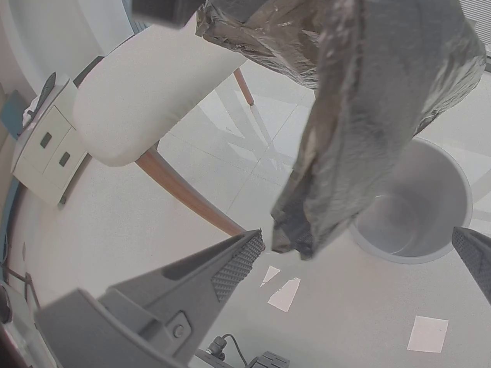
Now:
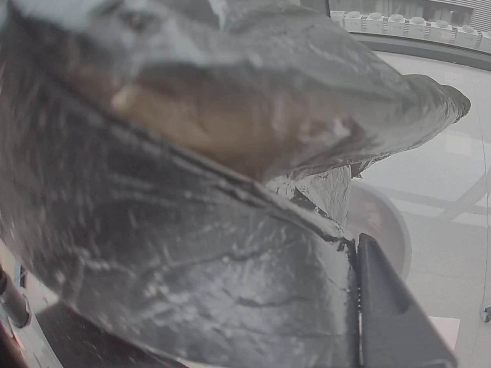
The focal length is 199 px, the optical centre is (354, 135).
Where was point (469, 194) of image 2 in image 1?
[490, 180]
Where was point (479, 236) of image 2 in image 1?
out of view
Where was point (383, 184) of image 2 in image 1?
hidden
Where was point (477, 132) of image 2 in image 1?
out of view
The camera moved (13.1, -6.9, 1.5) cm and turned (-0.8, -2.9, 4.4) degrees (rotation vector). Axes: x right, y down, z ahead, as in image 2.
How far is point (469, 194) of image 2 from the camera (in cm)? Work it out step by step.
In image 1: (490, 180)
Lens distortion: too large to triangulate
Depth ≈ 49.8 cm
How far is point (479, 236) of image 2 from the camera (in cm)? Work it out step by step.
In image 1: out of view, so can't triangulate
Depth ≈ 42.8 cm
